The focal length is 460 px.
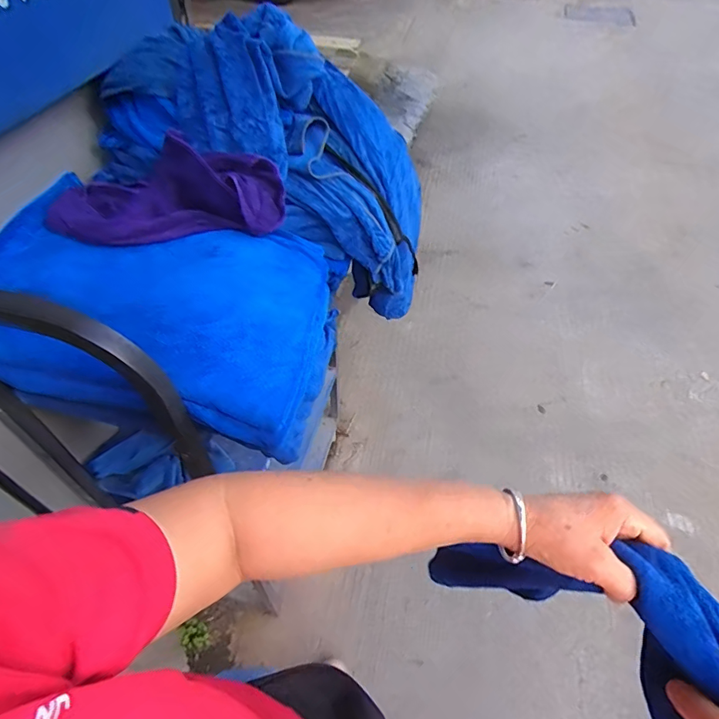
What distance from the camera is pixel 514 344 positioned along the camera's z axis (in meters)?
1.940

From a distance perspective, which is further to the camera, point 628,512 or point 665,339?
point 665,339

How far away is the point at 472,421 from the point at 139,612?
156.4 centimetres

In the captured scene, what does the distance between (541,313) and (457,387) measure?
0.634 meters

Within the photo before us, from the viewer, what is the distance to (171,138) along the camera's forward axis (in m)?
0.628

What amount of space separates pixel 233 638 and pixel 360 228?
1105 millimetres

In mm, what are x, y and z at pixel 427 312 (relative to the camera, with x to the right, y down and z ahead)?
(305, -213, 2087)

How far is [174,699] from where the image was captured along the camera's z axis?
253 millimetres

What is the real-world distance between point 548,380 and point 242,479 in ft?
5.525

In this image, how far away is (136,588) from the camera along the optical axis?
9.98 inches

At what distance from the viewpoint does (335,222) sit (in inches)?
27.89

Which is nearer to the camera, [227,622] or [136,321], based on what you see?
[136,321]

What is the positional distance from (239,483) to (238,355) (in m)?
0.237

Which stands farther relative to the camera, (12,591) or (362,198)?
(362,198)

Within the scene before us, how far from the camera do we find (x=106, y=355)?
1.459 ft

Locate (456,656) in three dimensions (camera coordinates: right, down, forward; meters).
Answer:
(0.258, 0.789, 1.234)

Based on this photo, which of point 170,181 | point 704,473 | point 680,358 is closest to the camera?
point 170,181

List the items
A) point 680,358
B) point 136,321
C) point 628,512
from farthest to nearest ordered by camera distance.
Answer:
point 680,358 → point 136,321 → point 628,512

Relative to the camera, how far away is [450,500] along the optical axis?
345mm

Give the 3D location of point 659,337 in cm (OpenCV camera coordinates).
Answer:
(132.9, -9.7, 205.4)

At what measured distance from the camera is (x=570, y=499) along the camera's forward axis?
13.48 inches

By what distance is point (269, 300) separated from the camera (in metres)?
0.616

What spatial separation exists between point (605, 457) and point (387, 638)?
0.952 metres
